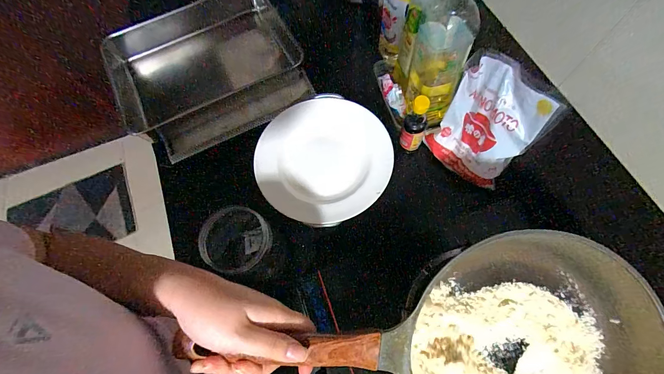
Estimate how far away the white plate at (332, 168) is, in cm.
47.8
